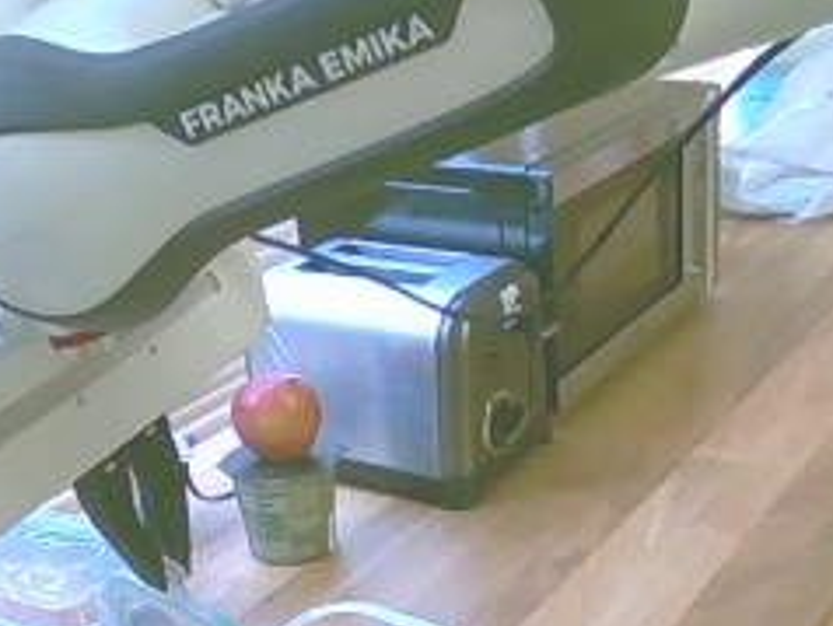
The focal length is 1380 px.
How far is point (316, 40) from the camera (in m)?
0.384
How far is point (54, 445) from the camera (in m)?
0.612
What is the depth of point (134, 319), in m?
0.459
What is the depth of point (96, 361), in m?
0.620
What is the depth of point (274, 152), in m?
0.407
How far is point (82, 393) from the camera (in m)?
0.616
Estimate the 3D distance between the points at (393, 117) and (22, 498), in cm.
29.4
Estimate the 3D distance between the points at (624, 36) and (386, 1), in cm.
6.5
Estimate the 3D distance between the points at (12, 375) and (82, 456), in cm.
5.8
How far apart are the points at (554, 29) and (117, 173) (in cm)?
13.8
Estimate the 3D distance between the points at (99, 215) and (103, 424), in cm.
22.2
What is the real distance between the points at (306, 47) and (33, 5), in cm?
17.0
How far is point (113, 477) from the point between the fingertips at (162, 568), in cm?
8.0
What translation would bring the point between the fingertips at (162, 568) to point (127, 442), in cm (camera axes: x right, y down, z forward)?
-0.2, -6.3, -6.4
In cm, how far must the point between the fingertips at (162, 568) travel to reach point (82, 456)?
11.0
